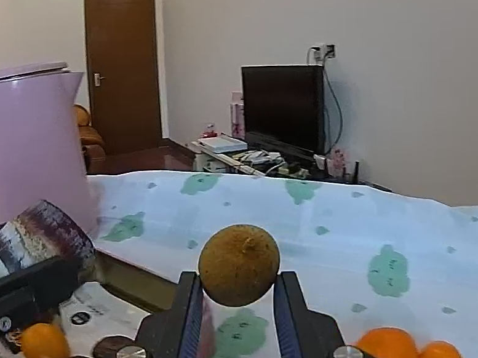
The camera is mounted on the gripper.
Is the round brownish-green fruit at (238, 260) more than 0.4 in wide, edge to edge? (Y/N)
Y.
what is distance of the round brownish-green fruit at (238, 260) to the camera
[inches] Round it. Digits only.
4
